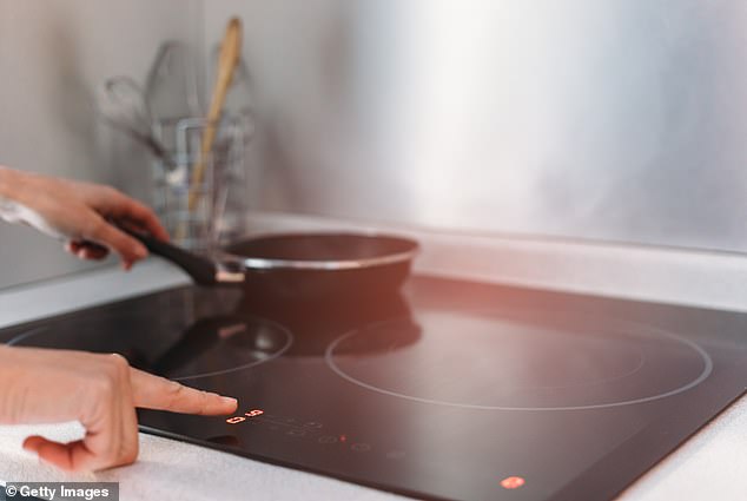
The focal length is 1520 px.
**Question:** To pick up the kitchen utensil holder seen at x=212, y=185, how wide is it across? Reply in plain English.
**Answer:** I'd say 12cm.

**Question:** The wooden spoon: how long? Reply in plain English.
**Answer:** About 30cm, I think.

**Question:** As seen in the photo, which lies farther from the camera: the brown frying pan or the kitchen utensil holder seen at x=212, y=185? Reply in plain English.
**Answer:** Farther: the kitchen utensil holder

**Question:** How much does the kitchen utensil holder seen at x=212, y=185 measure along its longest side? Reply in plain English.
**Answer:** Looks like 18cm.

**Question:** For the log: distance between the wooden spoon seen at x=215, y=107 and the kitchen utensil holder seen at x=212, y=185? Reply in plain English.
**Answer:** 10cm or so.

